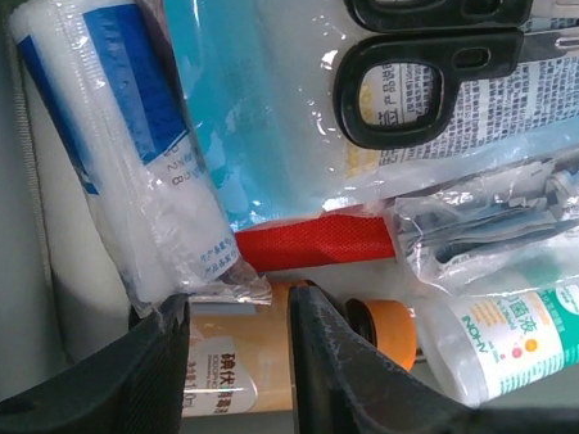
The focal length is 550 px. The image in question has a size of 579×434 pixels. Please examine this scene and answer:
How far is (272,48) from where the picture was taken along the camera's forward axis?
13.3 cm

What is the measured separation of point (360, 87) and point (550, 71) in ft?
0.18

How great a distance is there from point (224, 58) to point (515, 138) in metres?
0.09

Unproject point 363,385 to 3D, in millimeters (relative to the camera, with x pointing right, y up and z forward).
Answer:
(11, -26, 85)

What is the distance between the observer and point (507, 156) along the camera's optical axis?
0.17 m

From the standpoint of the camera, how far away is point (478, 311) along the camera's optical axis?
0.660ft

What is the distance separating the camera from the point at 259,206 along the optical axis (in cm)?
16.4

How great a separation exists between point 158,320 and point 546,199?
125 mm

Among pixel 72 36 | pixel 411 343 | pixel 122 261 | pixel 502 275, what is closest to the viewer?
pixel 72 36

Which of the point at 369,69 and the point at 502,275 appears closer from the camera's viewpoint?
the point at 369,69

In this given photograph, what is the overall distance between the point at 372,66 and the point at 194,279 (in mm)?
71

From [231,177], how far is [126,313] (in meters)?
0.08

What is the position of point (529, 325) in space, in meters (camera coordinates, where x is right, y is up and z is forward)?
(0.085, -0.038, 0.198)

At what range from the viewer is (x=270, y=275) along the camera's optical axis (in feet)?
0.65

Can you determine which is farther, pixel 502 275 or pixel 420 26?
pixel 502 275

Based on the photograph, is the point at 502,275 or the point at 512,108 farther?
the point at 502,275

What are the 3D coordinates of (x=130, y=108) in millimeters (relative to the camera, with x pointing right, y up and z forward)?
(-38, 26, 131)

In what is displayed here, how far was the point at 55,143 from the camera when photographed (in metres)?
0.17

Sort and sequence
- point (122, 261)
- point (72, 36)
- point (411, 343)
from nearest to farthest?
point (72, 36), point (122, 261), point (411, 343)

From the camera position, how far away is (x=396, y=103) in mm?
144

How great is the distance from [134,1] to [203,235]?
6.2 centimetres

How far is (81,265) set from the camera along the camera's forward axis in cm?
19.0

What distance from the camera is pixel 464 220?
173 millimetres
